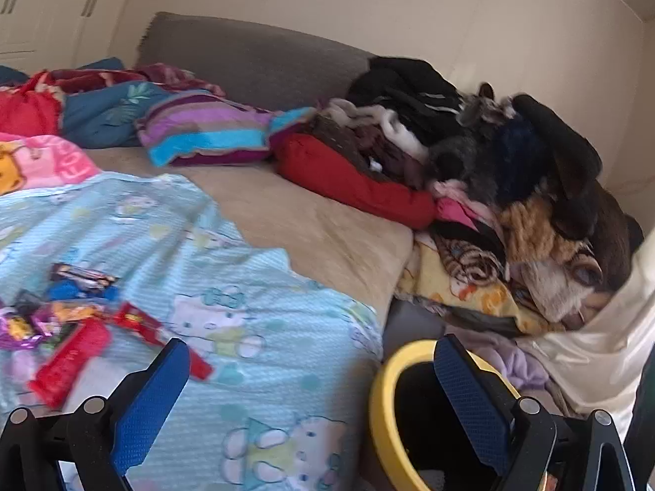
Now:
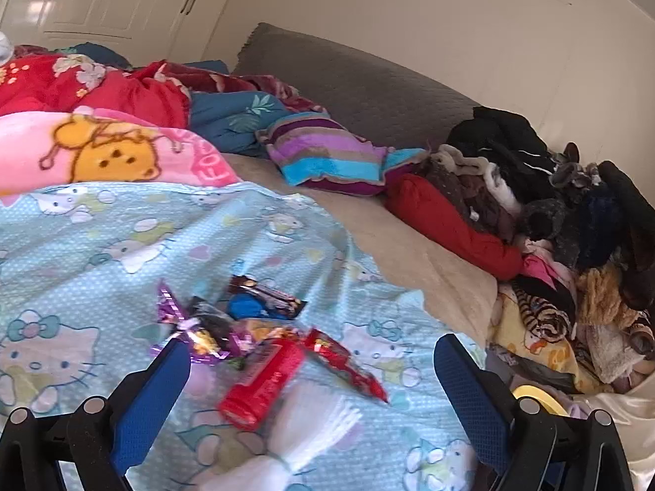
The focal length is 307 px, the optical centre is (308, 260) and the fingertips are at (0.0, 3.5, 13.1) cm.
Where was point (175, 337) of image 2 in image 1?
out of view
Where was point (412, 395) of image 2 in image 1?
[247, 367]
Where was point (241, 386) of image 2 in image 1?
[45, 367]
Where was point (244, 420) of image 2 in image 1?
[44, 398]
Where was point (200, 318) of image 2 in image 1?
[17, 307]
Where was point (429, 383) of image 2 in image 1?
[275, 351]
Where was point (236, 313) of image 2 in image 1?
[54, 299]
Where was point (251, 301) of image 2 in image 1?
[68, 285]
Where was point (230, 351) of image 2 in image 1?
[40, 334]
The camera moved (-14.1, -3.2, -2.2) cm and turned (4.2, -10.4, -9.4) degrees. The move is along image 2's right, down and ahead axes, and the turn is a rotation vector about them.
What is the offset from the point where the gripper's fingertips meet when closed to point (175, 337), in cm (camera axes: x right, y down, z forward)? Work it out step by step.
Same point in image 1: out of view, so can't triangulate
Depth by eye ≈ 21.8 cm
Right of the camera ≈ -10.3 cm
Down from the camera ≈ 6.0 cm
Offset = (right, down, depth) - fingertips = (-10.3, 6.0, 21.8) - (0.0, 3.5, 13.1) = (-10.3, 2.5, 8.7) cm
Between the fingers? no
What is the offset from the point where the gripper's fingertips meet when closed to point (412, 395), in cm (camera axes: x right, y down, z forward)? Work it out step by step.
Same point in image 1: (247, 367)
Lens distortion: too large to triangulate
Depth by eye ≈ 30.0 cm
Right of the camera ≈ 11.5 cm
Down from the camera ≈ 14.9 cm
Offset = (right, down, depth) - fingertips = (11.5, 14.9, 30.0) - (0.0, 3.5, 13.1) = (11.5, 11.4, 16.9) cm
Between the fingers? no
